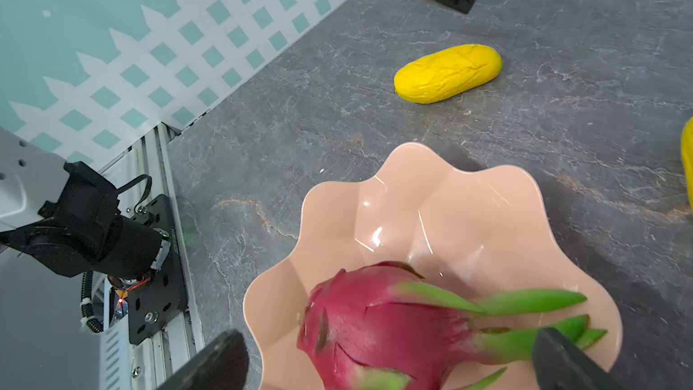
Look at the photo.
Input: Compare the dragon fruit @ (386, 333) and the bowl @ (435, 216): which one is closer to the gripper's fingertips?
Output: dragon fruit
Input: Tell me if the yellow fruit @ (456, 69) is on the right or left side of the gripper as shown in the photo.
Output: right
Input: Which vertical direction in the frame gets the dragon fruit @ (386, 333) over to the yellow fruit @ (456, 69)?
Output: up
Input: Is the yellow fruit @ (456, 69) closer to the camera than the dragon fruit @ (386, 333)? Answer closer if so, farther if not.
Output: farther
